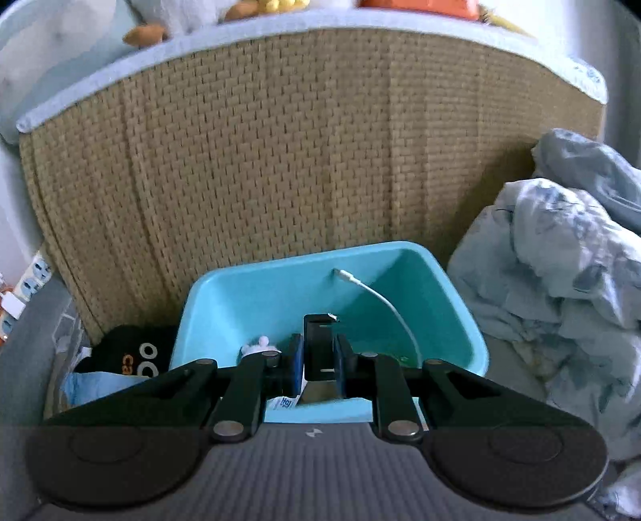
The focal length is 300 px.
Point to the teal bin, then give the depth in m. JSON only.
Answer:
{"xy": [461, 317], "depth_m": 0.236}

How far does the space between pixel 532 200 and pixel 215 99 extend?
377 mm

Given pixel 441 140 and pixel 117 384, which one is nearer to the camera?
pixel 117 384

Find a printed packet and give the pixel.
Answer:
[285,402]

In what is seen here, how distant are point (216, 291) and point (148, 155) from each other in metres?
0.191

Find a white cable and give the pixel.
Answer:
(385,301)

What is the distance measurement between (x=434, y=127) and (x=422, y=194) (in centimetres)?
9.9

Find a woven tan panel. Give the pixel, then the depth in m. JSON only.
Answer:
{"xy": [281, 160], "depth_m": 0.350}

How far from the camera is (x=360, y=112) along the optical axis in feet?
1.099

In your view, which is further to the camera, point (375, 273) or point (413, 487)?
point (375, 273)

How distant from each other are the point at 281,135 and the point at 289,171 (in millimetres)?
47

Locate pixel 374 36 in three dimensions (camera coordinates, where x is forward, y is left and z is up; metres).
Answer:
(0.281, -0.070, 0.284)

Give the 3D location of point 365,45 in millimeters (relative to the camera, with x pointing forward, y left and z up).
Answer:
(288, -59, 272)

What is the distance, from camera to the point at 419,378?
0.287 ft

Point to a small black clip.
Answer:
[319,345]

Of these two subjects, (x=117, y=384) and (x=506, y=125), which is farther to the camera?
(x=506, y=125)

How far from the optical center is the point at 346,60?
296 mm

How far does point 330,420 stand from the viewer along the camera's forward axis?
0.186 meters

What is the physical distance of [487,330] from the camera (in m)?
0.355

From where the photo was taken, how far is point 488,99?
0.347 m

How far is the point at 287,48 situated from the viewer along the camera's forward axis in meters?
0.277

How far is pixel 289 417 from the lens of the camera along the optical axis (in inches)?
7.42
